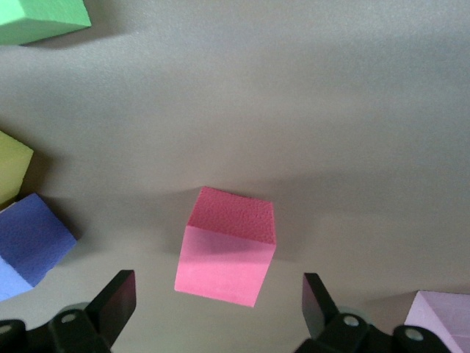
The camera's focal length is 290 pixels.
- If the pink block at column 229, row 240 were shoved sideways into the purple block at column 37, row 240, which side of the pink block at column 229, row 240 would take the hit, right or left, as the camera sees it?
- Left
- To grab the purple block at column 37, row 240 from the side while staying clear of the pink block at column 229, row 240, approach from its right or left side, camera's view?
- Left
